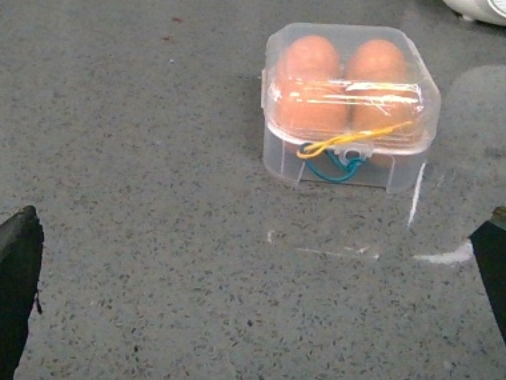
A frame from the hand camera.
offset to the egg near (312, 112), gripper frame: Right 0.048 m / down 0.078 m / forward 0.180 m
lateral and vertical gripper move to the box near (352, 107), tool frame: Right 0.070 m / down 0.075 m
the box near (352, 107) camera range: 0.296 m
